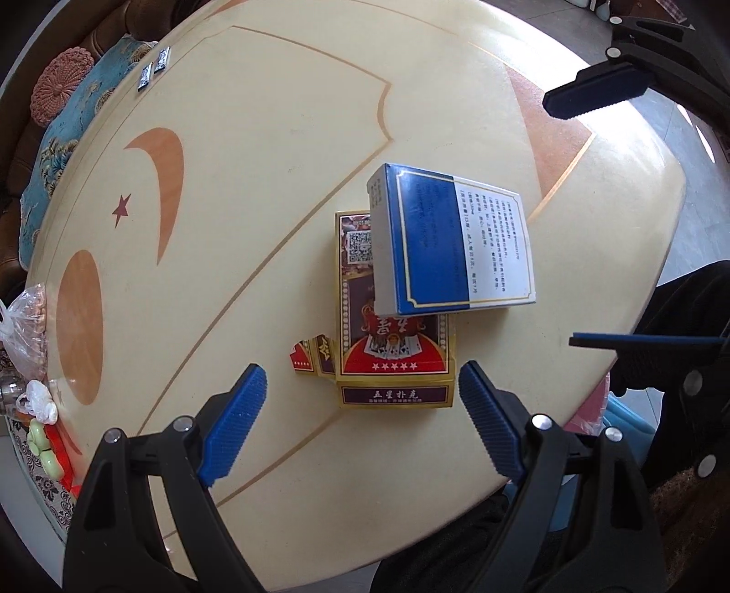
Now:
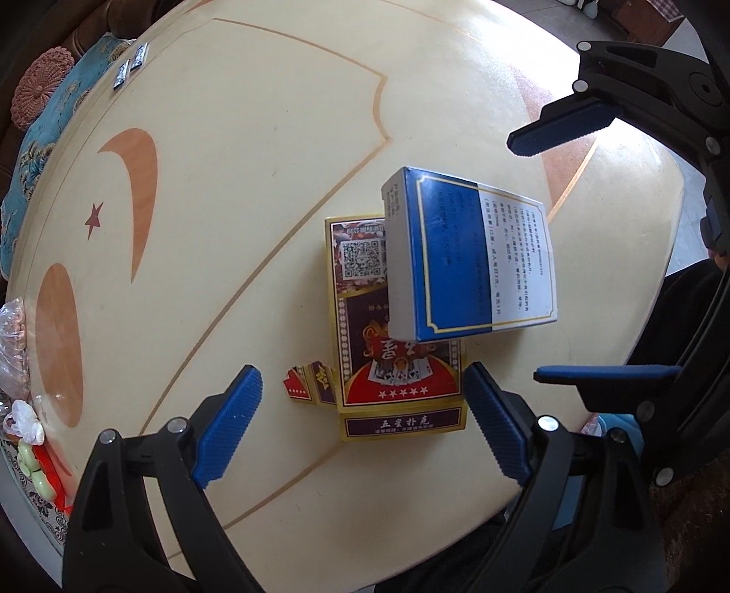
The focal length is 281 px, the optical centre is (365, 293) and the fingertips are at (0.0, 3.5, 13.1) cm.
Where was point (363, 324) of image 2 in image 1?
[362, 302]
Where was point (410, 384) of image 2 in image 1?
[401, 359]
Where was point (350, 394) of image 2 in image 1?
[347, 364]
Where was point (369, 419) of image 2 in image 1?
[363, 389]
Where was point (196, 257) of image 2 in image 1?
[218, 243]
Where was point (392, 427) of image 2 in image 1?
[384, 398]
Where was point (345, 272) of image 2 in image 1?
[349, 257]
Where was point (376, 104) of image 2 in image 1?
[380, 108]
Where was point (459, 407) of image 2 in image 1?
[447, 385]
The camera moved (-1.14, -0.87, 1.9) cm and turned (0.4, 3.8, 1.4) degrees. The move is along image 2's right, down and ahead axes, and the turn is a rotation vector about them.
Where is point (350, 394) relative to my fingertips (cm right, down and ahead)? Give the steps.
In image 1: (347, 364)
Lens distortion: too large to triangulate
Depth ~ 11.9 cm
Right of the camera ~ -0.7 cm
Down from the camera ~ 4.5 cm
Offset = (right, down, depth) - fingertips = (-0.7, 4.5, 11.9) - (0.0, 3.5, 13.1) = (-0.7, 1.0, -1.2) cm
Between the fingers? yes
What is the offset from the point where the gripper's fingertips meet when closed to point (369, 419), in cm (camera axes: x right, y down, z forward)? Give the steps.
In image 1: (363, 389)
Lens distortion: too large to triangulate
Depth ~ 11.9 cm
Right of the camera ~ 0.2 cm
Down from the camera ~ 5.8 cm
Offset = (right, down, depth) - fingertips = (0.2, 5.8, 11.9) - (0.0, 3.5, 13.1) = (0.2, 2.3, -1.2) cm
Between the fingers? no
